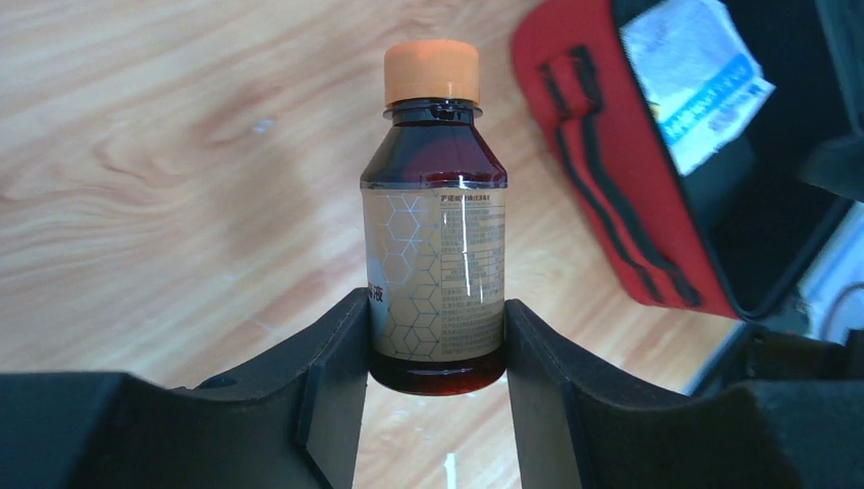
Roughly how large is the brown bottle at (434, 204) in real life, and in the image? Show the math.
True size ~ 9.6 cm
Opposite edges: (434, 40), (434, 394)
Apparent size = 394 - 40 = 354 px
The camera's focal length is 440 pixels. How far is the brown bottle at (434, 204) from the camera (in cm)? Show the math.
Distance from the camera = focal length * true size / apparent size = 440 * 9.6 / 354 = 11.9 cm
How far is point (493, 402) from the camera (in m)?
0.299
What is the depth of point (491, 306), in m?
0.125
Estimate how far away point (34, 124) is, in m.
0.187
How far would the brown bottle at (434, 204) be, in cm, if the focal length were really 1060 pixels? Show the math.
Distance from the camera = focal length * true size / apparent size = 1060 * 9.6 / 354 = 28.7 cm
